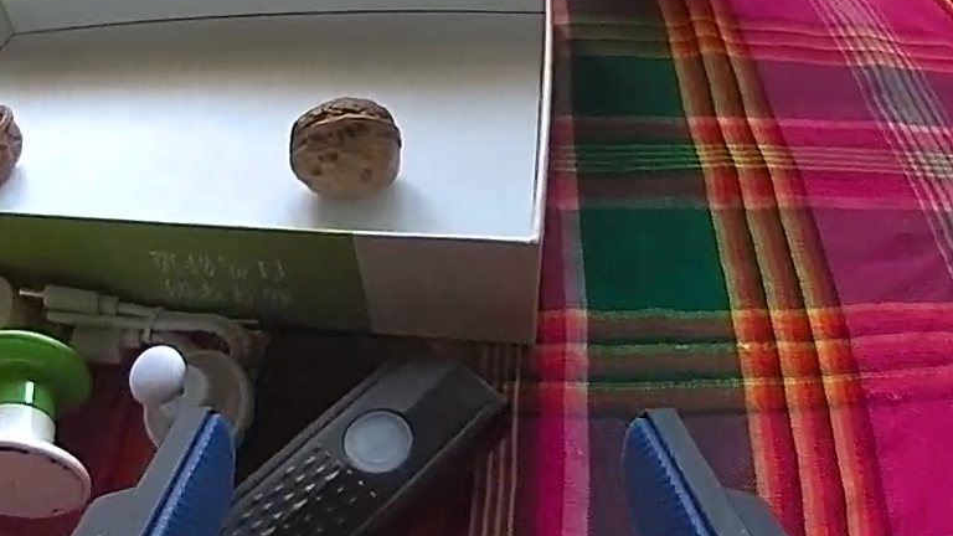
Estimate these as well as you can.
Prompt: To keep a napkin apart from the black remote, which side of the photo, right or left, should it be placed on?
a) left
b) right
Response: b

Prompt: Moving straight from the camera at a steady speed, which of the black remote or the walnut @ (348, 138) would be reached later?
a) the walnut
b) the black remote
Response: a

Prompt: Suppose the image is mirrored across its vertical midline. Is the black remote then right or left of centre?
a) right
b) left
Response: a

